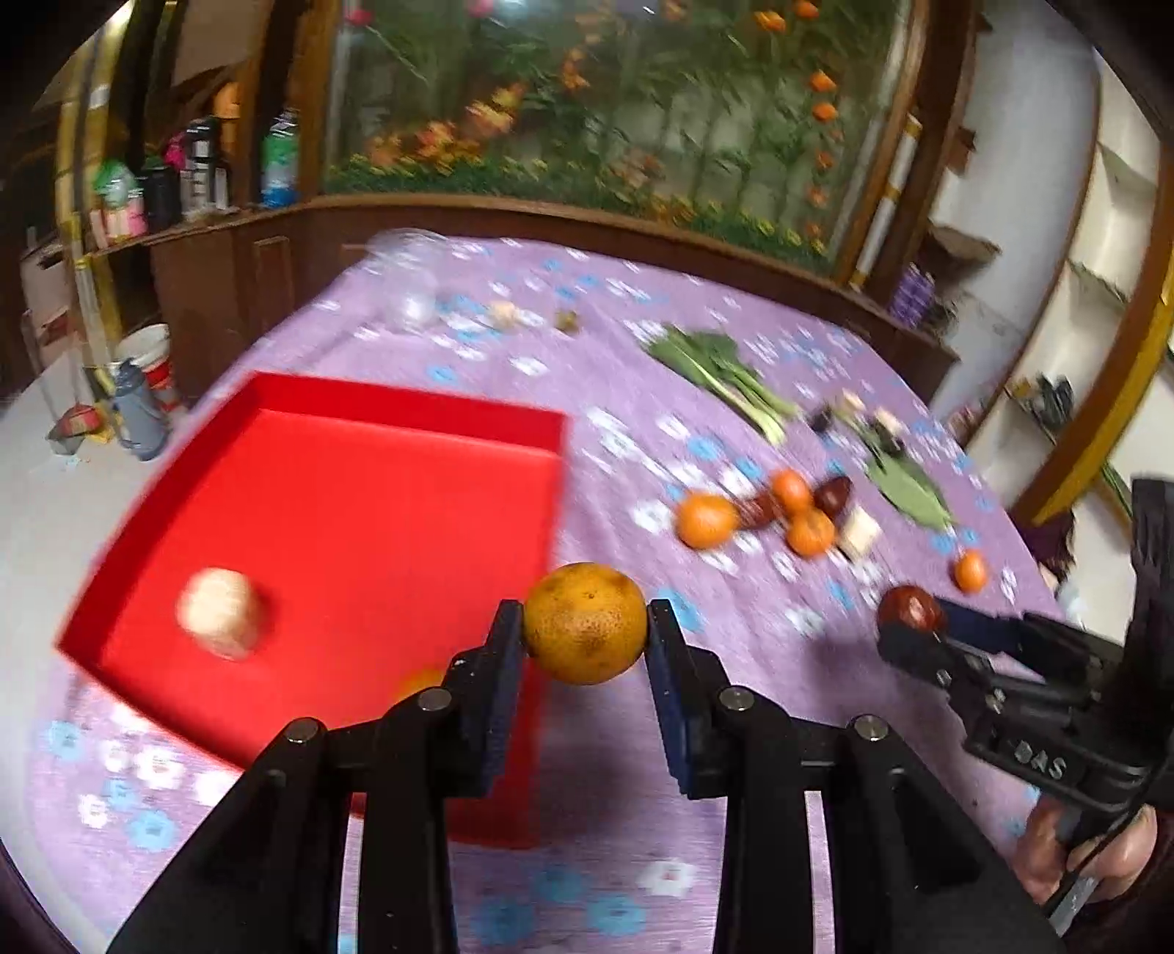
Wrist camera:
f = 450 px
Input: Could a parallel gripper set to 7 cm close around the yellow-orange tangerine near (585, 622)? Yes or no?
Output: yes
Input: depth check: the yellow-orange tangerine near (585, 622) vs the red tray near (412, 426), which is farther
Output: red tray
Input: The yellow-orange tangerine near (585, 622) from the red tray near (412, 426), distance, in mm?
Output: 225
